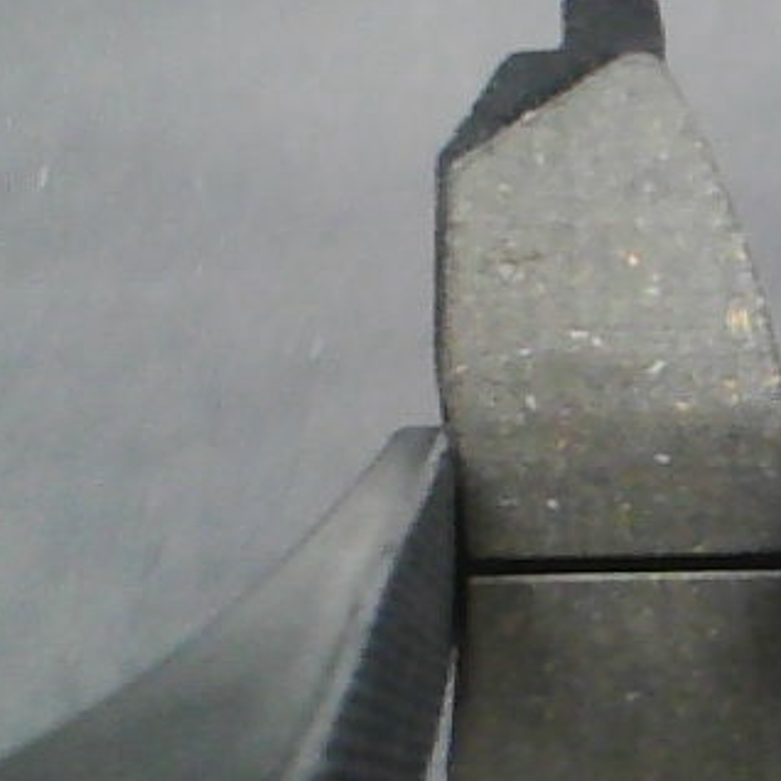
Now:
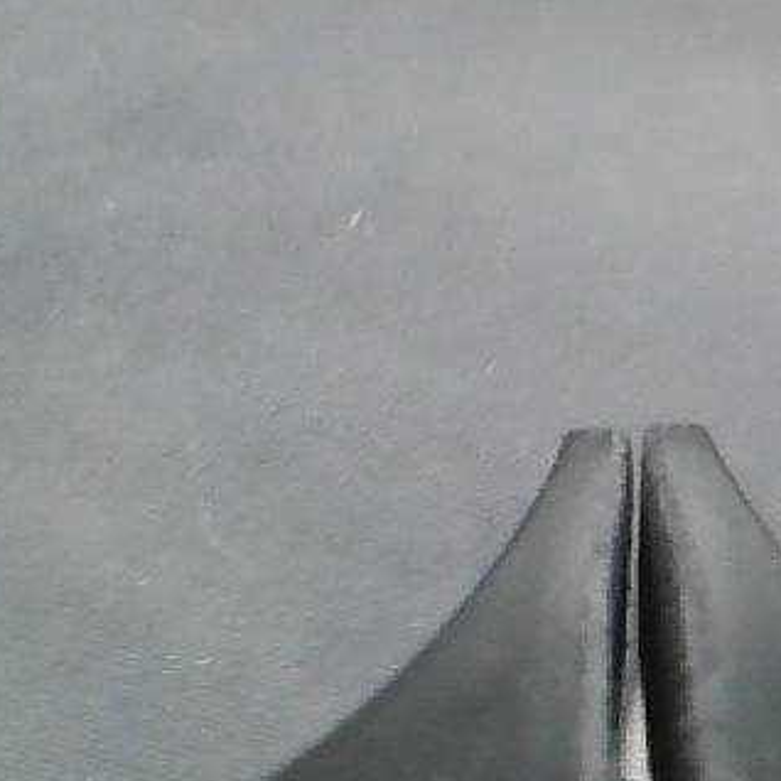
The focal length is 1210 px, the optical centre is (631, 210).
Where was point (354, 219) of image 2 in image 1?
[45, 177]
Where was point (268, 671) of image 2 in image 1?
[1, 578]
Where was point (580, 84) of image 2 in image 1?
[263, 22]
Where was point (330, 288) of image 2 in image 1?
[26, 240]
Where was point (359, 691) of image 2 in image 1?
[99, 570]
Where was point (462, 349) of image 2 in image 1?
[171, 262]
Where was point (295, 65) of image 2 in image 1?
out of view
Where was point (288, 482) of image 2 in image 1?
[2, 413]
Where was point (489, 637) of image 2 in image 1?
on the gripper
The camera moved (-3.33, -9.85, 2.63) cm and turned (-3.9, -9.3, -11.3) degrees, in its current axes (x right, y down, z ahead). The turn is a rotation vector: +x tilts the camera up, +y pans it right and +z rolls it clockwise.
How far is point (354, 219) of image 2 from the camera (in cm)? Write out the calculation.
Same point in image 1: (45, 177)
Lens distortion: small
Corrected for the turn = (45, 177) rotated by (3.9, 9.3, 11.3) degrees = (292, 10)
Parallax in y = 10 - 219 = -209 px
Pixels from centre = 10 - 210 = -200 px
Depth = (focal length * move down - pixels from centre * move ahead) / parallax = (1210 * (-9.85) - (-200) * 2.63) / (-209) = (-11918.5 - (-526)) / (-209) = -11392.5 / (-209) = 54.5 cm
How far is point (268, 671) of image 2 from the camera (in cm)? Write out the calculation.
Same point in image 1: (1, 578)
Lens distortion: too large to triangulate
Depth: about 40.7 cm
